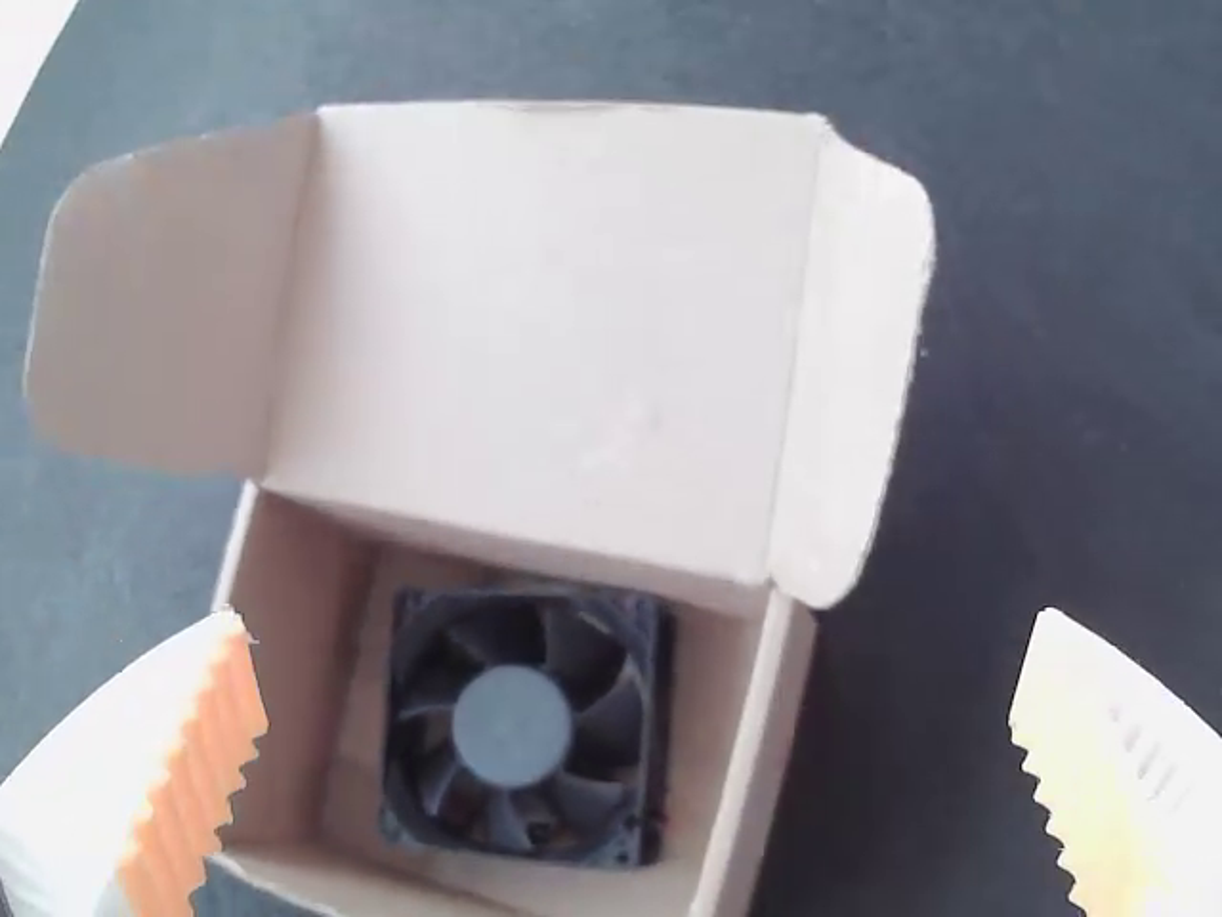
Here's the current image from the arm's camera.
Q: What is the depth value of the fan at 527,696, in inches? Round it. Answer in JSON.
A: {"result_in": 13}
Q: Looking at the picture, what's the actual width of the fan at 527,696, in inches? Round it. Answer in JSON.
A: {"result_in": 4}
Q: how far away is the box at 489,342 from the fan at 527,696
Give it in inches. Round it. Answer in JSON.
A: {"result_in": 5}
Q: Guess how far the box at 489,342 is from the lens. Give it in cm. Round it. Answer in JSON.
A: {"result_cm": 29}
